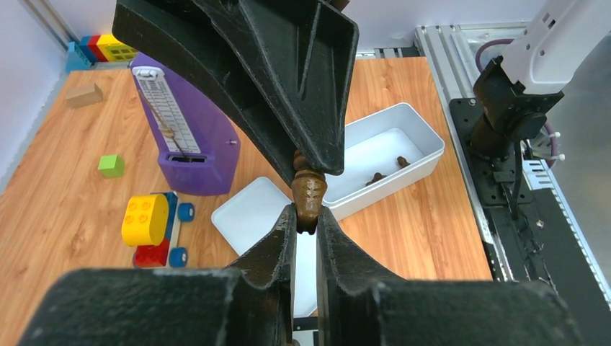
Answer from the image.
**As seen in the photo, which lies farther from the camera: the point at column 349, row 205 or the point at column 123, row 47?**
the point at column 123, row 47

**Which is nearer to the camera, would you say: the point at column 37, row 198 or the point at column 382, row 261?**
the point at column 382, row 261

**Tell me the distance from the camera to the point at column 577, row 156. Answer in mm.**
approximately 471 millimeters

**Which sits closer to the camera, the point at column 503, row 101 or the point at column 109, row 67, in this frame?**
the point at column 503, row 101

**Not the pixel distance, the real one: how far is the point at column 577, row 156 from the point at column 37, row 198, in mm?**
approximately 826 millimeters

